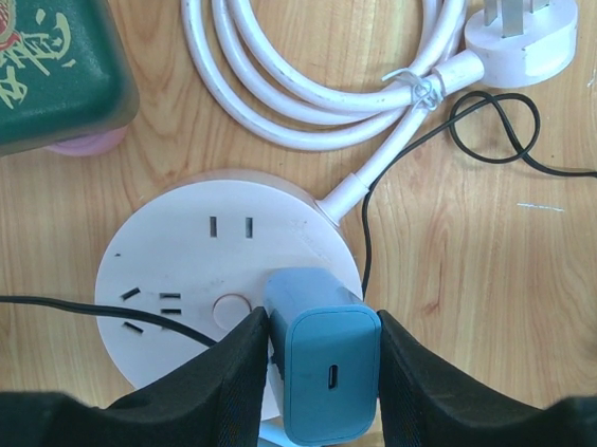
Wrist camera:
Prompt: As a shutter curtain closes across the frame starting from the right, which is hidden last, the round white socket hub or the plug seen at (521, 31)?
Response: The round white socket hub

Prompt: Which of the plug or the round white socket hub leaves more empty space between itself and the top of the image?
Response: The round white socket hub

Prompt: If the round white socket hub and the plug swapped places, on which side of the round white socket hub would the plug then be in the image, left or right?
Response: Left

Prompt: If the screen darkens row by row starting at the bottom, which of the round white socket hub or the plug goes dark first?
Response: The round white socket hub

